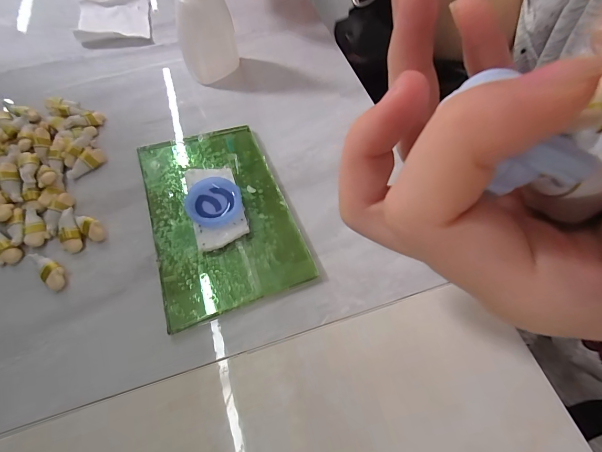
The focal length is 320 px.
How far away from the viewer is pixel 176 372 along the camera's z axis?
0.423 ft

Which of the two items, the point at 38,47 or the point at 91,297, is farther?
the point at 38,47

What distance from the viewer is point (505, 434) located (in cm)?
12.1

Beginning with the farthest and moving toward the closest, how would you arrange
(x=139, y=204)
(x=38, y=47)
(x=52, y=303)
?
(x=38, y=47) → (x=139, y=204) → (x=52, y=303)

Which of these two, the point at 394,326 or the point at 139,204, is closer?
the point at 394,326

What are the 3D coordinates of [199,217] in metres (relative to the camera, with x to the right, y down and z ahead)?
(-0.049, -0.004, 0.153)

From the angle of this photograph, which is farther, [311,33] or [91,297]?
[311,33]

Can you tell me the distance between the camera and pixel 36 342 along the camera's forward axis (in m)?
0.132

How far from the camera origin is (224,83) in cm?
21.4

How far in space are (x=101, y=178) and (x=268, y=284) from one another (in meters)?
0.110

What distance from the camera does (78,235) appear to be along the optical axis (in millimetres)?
150

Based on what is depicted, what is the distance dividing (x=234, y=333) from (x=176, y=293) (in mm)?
31

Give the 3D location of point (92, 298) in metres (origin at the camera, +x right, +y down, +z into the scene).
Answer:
(-0.093, 0.032, 0.141)

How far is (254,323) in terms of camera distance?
0.456ft

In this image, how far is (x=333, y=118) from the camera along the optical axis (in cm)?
20.0

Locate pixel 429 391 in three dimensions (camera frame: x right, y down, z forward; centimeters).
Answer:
(5.2, 6.7, 12.9)

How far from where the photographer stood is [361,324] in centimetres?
14.1

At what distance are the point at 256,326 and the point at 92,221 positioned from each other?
0.093 m

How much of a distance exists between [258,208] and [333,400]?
3.63 inches

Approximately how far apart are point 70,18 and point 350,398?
31.7 cm

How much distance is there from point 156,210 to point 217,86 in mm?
101

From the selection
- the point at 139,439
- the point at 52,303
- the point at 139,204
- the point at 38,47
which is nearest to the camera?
the point at 139,439

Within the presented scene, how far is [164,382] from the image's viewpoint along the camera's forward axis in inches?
4.99
